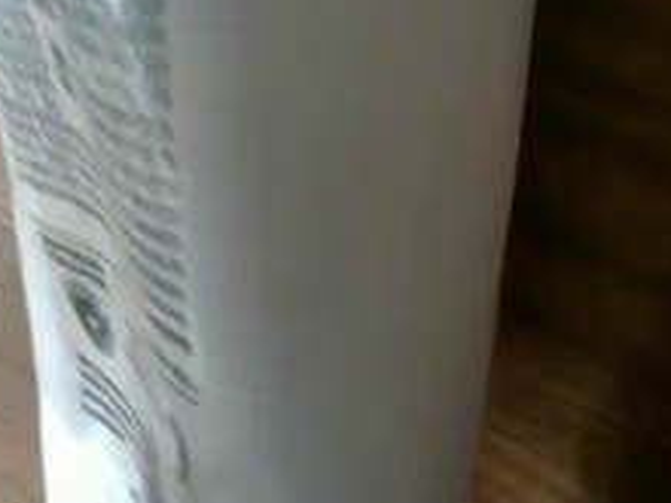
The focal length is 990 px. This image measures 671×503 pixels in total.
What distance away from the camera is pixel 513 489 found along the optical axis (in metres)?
0.107

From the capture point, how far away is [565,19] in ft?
0.295

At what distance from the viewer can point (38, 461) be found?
0.152m

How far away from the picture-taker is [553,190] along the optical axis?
0.095 m

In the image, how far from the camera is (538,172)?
95 mm

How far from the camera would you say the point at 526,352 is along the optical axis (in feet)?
0.334
